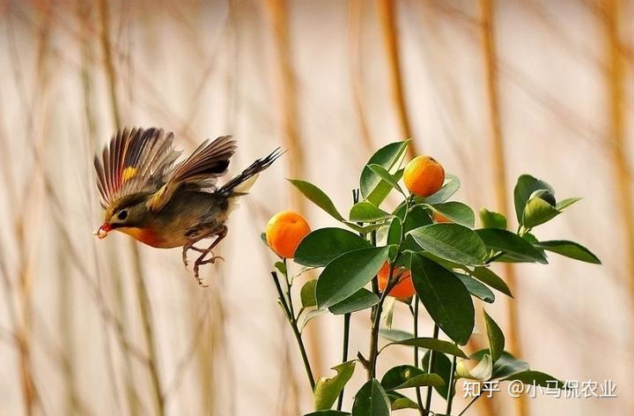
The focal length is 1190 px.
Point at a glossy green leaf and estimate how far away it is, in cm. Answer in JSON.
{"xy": [444, 298], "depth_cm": 80.6}
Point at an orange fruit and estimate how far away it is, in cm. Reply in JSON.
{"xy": [286, 233], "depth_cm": 86.0}
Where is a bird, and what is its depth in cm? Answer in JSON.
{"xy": [171, 190], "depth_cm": 81.4}
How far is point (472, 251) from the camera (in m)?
0.797
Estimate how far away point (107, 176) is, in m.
0.872
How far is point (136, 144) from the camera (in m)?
0.867
